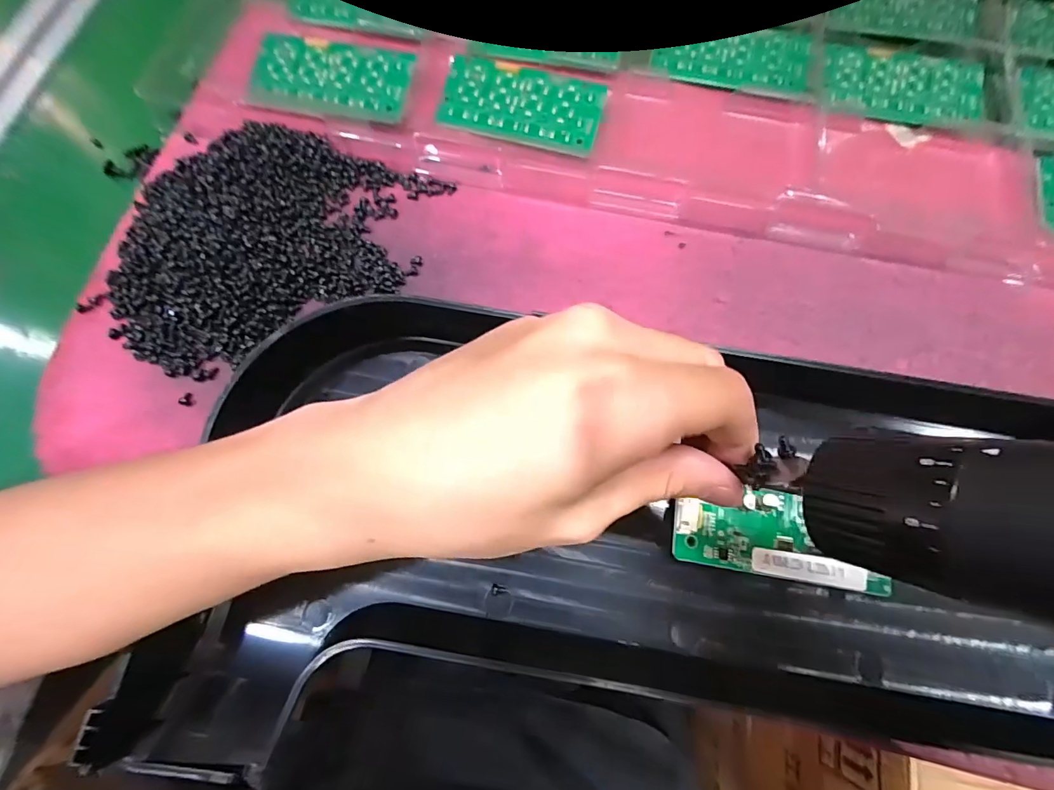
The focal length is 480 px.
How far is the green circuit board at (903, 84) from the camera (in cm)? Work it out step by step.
Edge pixels: (823, 76), (983, 98)
Real size ~ 10.1 cm
Size in the image = sqrt((983 - 823)**2 + (98 - 76)**2) = 162 px
Distance = focal length * real size / size in the image = 480 * 10.1 / 162 = 29.9 cm
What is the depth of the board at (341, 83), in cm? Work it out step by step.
Edge pixels: (252, 68), (408, 90)
Real size ~ 9.1 cm
Size in the image = sqrt((408 - 252)**2 + (90 - 68)**2) = 158 px
Distance = focal length * real size / size in the image = 480 * 9.1 / 158 = 27.6 cm
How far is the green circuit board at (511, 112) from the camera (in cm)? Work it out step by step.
Edge pixels: (443, 88), (600, 122)
Real size ~ 9.4 cm
Size in the image = sqrt((600 - 443)**2 + (122 - 88)**2) = 161 px
Distance = focal length * real size / size in the image = 480 * 9.4 / 161 = 28.0 cm
